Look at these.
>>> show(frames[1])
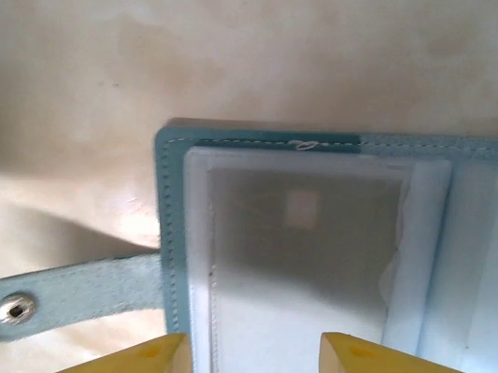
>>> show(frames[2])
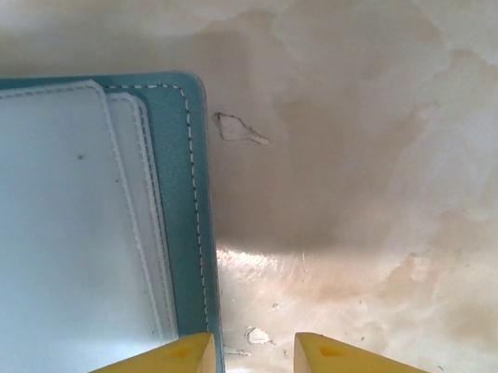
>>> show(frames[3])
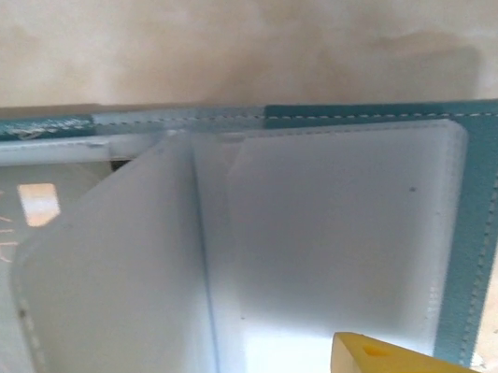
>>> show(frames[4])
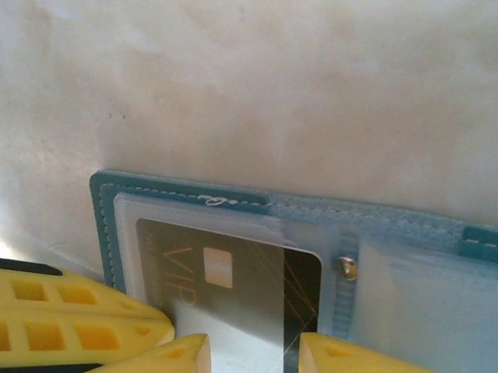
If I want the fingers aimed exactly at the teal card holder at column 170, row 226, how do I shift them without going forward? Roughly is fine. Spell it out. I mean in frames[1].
Left: three centimetres, then up: two centimetres

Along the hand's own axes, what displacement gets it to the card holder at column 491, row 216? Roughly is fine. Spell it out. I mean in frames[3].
Right: seven centimetres, then up: three centimetres, then forward: two centimetres

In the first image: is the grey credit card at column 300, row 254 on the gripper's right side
Yes

